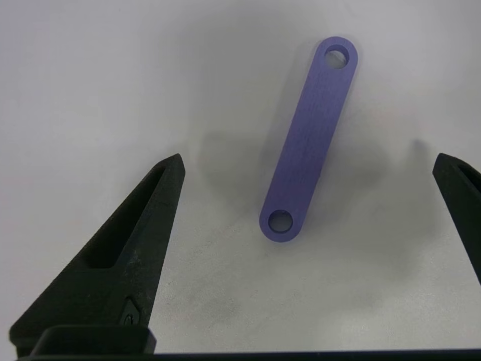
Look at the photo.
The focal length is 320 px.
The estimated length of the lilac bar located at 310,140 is 90 millimeters.
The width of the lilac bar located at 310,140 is 18 millimeters.
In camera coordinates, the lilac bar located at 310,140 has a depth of 136 millimeters.
